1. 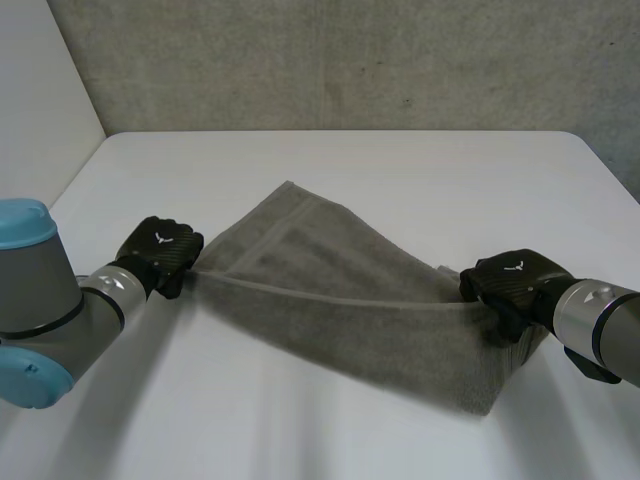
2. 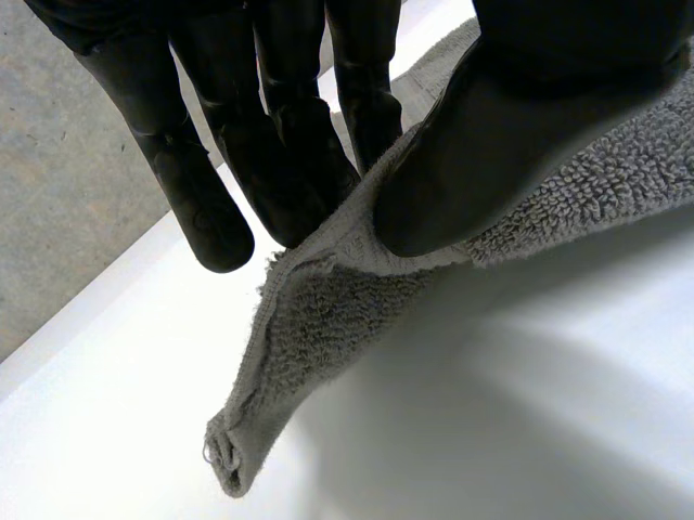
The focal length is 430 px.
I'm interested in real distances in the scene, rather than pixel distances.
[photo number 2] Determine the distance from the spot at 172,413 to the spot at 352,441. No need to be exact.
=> about 127 mm
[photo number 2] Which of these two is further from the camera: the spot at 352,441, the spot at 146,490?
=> the spot at 146,490
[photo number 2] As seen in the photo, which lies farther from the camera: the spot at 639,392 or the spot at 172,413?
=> the spot at 172,413
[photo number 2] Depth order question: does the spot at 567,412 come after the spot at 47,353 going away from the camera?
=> no
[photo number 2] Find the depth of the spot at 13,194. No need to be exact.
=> about 512 mm
